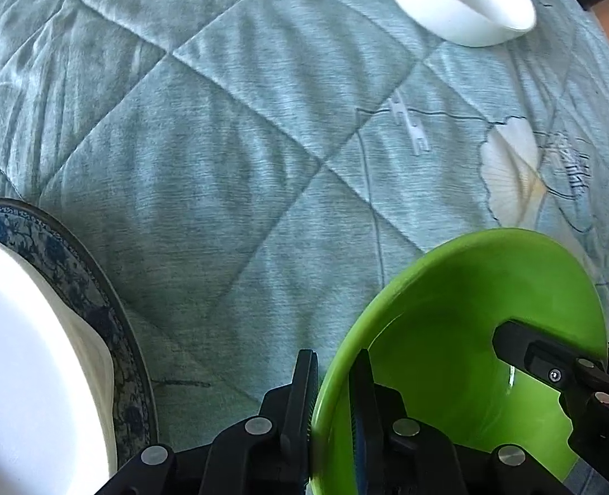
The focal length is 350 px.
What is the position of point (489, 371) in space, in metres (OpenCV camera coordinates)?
(0.086, 0.058, 0.137)

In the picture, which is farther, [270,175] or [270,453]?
[270,175]

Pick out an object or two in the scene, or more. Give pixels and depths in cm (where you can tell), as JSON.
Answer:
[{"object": "glossy lime-green plastic bowl", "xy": [448, 329], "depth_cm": 13.8}, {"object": "white oval ceramic dish", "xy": [0, 374]}, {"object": "blue-and-white patterned round plate", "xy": [101, 318], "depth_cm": 12.0}, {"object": "quilted pale-teal fabric table cover", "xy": [202, 105], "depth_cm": 15.1}]

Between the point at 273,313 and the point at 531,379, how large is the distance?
124mm

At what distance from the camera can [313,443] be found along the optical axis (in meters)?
0.08

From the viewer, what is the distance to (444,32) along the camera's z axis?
6.71 inches

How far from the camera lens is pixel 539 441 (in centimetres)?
10.9

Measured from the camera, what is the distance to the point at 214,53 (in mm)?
155

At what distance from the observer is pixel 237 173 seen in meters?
0.15

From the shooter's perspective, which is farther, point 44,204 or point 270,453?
point 44,204

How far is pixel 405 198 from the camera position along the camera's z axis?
165 millimetres

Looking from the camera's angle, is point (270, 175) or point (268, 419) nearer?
point (268, 419)

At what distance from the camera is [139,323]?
0.13m

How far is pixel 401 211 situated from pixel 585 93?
263 mm

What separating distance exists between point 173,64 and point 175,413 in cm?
16.7

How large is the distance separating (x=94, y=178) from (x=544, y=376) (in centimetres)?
20.9

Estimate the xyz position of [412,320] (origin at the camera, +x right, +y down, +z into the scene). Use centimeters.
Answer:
(4.5, 3.0, 13.5)

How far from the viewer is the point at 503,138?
7.28 inches
